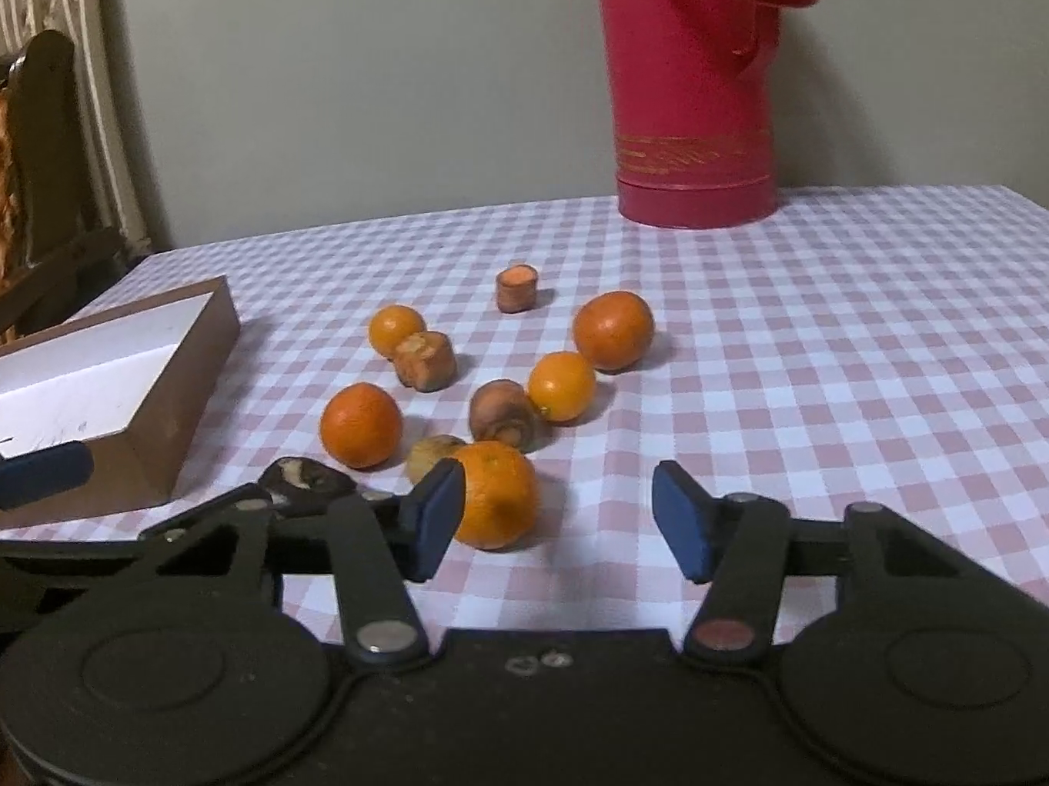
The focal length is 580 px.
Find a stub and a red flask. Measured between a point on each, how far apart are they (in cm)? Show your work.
Stub: pixel (426, 359), depth ~ 29.2 cm
Red flask: pixel (688, 31), depth ~ 39.6 cm
Gap across the image ~ 30.2 cm
Depth gap = 39.6 - 29.2 = 10.4 cm
Distance = sqrt(gap across the image**2 + depth gap**2) = sqrt(30.2**2 + 10.4**2) = 31.9 cm
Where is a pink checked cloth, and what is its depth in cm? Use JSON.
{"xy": [842, 354], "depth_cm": 27.8}
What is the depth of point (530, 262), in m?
0.45
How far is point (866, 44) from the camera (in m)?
0.49
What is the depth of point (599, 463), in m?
0.23
